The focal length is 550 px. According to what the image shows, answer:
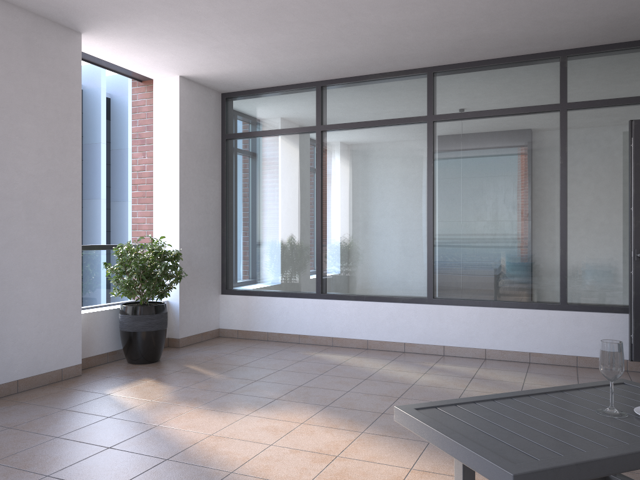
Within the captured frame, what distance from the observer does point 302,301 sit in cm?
614

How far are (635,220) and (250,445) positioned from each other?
3.60 meters

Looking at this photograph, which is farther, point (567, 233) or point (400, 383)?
point (567, 233)

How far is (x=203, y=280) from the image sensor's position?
6.29m

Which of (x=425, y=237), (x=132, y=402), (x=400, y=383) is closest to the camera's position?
(x=132, y=402)

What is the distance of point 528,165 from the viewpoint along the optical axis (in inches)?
207

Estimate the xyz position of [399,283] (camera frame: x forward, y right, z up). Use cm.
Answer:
(575, 83, -45)

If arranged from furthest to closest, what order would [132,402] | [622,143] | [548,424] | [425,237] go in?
[425,237]
[622,143]
[132,402]
[548,424]

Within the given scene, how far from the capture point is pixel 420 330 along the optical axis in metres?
5.60

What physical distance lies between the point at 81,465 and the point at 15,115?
2681 mm

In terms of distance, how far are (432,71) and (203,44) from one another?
7.43 ft

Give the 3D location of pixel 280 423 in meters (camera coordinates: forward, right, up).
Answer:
(3.47, -0.24, -1.15)

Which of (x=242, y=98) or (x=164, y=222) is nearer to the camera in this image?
(x=164, y=222)

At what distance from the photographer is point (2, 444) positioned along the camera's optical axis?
3.12 meters

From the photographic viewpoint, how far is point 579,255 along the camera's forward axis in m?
5.07

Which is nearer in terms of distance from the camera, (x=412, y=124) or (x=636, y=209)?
(x=636, y=209)

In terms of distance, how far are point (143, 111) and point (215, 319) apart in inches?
97.8

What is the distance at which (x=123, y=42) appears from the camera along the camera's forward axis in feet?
16.1

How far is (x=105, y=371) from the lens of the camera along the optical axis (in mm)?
4845

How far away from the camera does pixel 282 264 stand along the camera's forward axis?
20.7 ft

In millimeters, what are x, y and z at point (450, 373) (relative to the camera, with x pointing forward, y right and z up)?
(4778, 1129, -1150)

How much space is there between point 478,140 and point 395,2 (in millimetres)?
1849

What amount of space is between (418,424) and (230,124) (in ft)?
17.0
